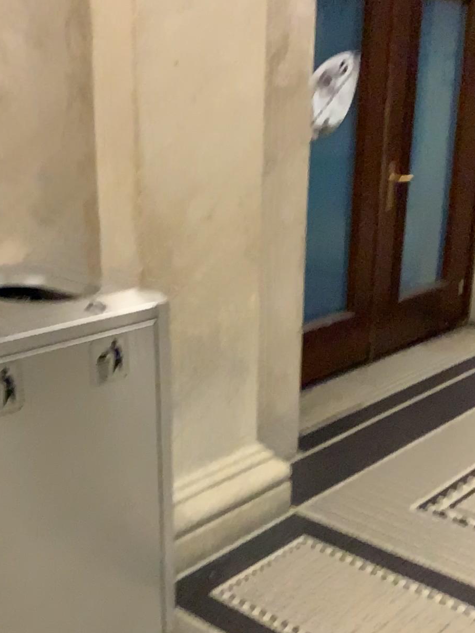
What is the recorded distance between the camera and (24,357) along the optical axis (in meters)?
1.64

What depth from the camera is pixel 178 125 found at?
2424 mm

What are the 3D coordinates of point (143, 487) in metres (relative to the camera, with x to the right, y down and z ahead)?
(-0.22, 0.41, 1.97)

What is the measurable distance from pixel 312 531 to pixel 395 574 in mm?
366

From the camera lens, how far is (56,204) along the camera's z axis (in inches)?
93.1

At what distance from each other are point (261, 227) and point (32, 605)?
1.71 metres

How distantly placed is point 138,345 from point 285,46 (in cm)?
155

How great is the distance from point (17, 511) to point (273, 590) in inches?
43.8

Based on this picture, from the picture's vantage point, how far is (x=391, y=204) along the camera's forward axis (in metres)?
4.75

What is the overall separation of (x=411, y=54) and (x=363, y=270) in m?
1.19

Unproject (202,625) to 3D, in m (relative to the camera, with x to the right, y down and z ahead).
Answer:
(-0.10, 0.89, 2.37)

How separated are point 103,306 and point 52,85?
2.46ft

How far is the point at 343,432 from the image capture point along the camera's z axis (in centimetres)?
378

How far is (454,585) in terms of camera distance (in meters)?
2.58

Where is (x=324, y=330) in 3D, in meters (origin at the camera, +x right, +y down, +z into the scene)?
(0.46, 0.07, 4.50)

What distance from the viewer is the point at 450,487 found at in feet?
10.7

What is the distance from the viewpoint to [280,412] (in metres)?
3.40

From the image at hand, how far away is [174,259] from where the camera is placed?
2.50 metres
